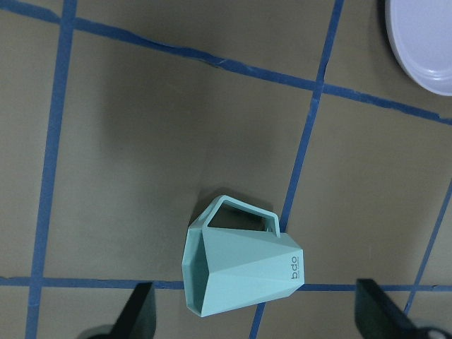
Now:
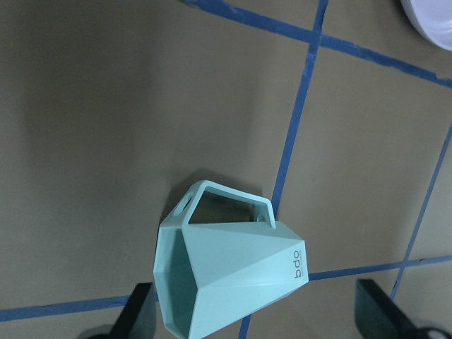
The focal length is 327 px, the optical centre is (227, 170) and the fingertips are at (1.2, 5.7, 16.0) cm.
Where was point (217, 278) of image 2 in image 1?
[225, 268]
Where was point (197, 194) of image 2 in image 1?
[216, 205]
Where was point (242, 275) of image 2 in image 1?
[246, 269]
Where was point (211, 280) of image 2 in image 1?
[220, 268]
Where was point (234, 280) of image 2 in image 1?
[239, 272]
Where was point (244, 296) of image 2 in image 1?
[247, 286]
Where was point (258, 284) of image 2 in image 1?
[259, 278]
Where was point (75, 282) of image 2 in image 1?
[124, 265]
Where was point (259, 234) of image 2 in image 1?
[263, 240]
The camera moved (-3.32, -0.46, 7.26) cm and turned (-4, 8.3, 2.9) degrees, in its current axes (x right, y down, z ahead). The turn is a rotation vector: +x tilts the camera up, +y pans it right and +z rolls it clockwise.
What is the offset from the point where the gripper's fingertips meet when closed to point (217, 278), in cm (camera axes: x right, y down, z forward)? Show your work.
In image 1: (225, 268)
Lens distortion: small
Without the rotation = (225, 268) rotated by (4, -8.3, -2.9) degrees = (182, 246)
Disparity in x = 182 - 217 = -35 px
Pixels from centre = 182 - 227 = -45 px
Depth = (focal length * move right - pixels from centre * move ahead) / disparity = (327 * (-3.32) - (-45) * 7.26) / (-35) = (-1085.64 - (-326.7)) / (-35) = -758.94 / (-35) = 21.7 cm
Right of the camera = (x - centre x) * depth / focal length = (217 - 227) * 21.7 / 327 = -0.7 cm
Down from the camera = (y - centre y) * depth / focal length = (278 - 170) * 21.7 / 327 = 7.2 cm
Offset = (right, down, depth) - fingertips = (-0.7, 7.2, 21.7) - (1.2, 5.7, 16.0) = (-1.9, 1.5, 5.7) cm
Between the fingers? no
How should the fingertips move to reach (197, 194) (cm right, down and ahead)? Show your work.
In image 1: (216, 205)
Lens distortion: small
Without the rotation = (216, 205) rotated by (4, -8.3, -2.9) degrees = (169, 184)
Disparity in x = 169 - 197 = -28 px
Pixels from centre = 169 - 227 = -58 px
Depth = (focal length * move right - pixels from centre * move ahead) / disparity = (327 * (-3.32) - (-58) * 7.26) / (-28) = (-1085.64 - (-421.08)) / (-28) = -664.56 / (-28) = 23.7 cm
Right of the camera = (x - centre x) * depth / focal length = (197 - 227) * 23.7 / 327 = -2.2 cm
Down from the camera = (y - centre y) * depth / focal length = (194 - 170) * 23.7 / 327 = 1.7 cm
Offset = (right, down, depth) - fingertips = (-2.2, 1.7, 23.7) - (1.2, 5.7, 16.0) = (-3.4, -4.0, 7.7) cm
Between the fingers? no
